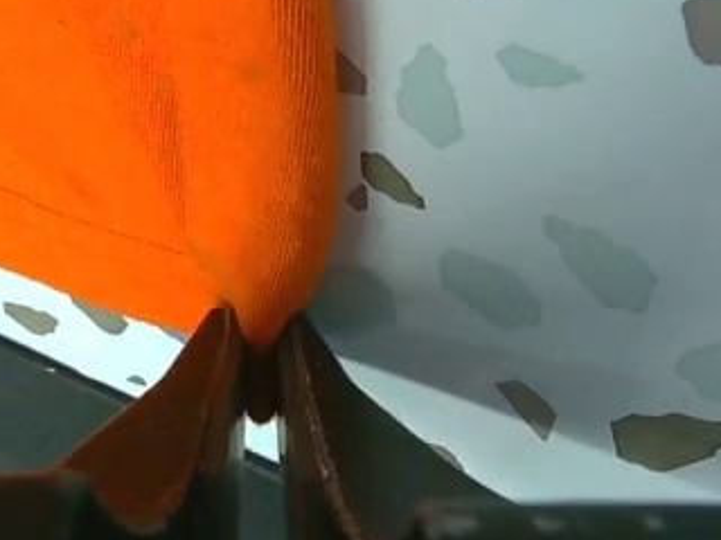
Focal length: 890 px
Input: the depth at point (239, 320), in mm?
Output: 133mm
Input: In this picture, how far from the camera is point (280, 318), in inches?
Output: 5.1in
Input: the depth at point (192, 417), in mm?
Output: 95mm
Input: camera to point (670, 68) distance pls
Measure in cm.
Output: 8.6cm
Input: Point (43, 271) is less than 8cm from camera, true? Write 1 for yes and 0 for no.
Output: 0
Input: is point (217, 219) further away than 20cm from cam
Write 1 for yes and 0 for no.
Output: 0
